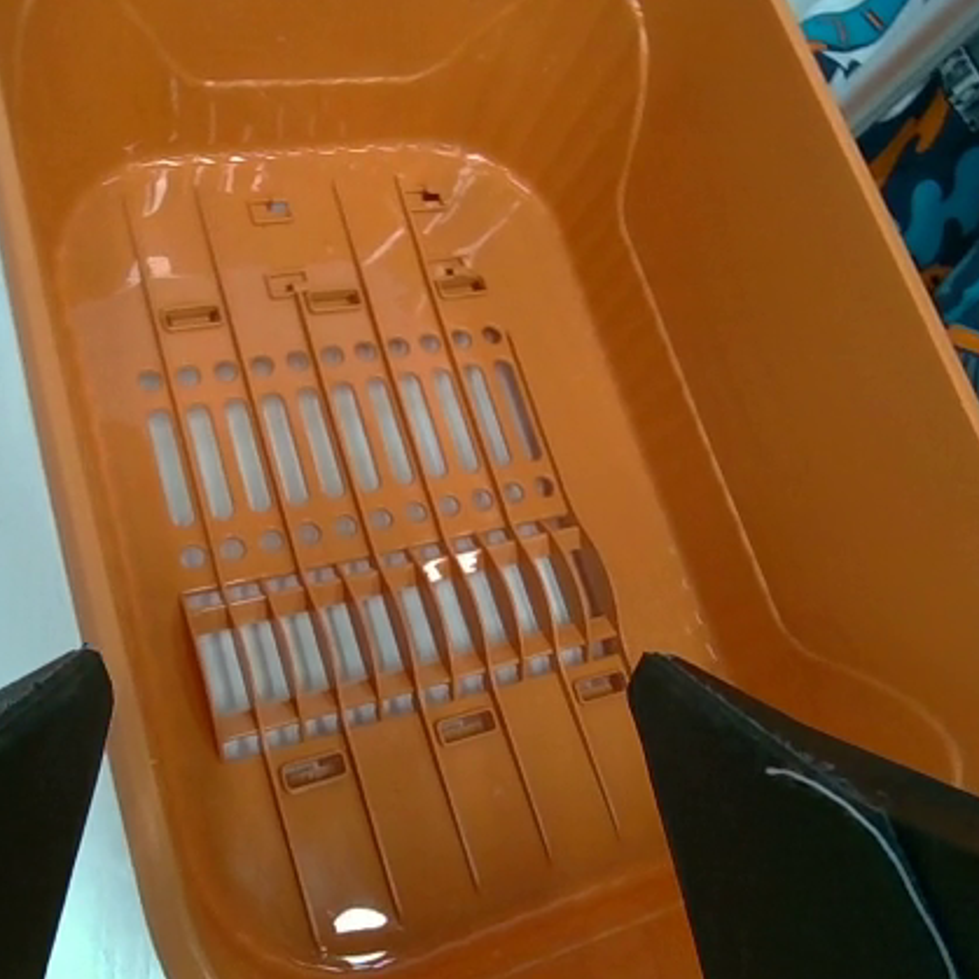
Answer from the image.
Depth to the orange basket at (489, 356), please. 42.5 cm.
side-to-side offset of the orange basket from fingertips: Right by 4.8 cm.
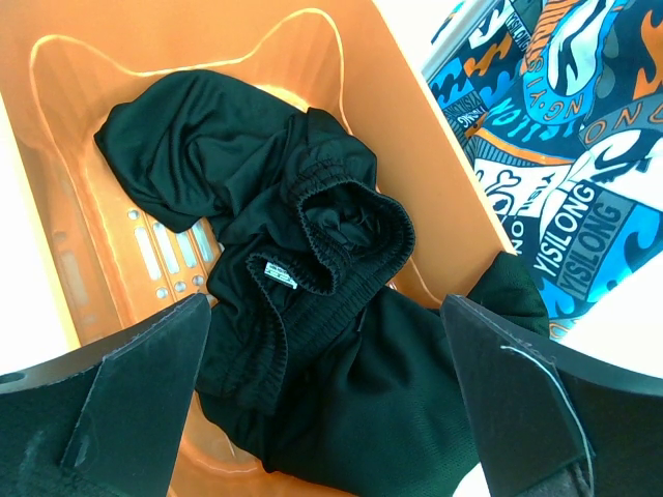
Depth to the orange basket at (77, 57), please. 30.1 cm.
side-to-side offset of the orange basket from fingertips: Left by 19.2 cm.
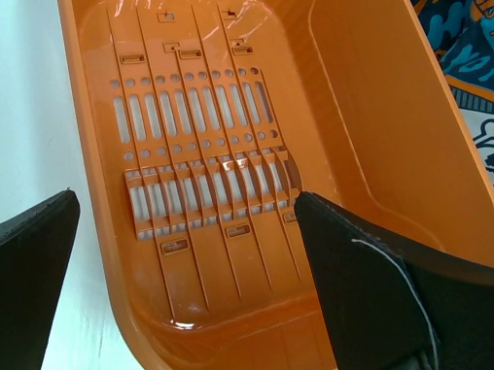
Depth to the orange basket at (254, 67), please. 43.5 cm.
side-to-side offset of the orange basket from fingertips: Right by 6.9 cm.
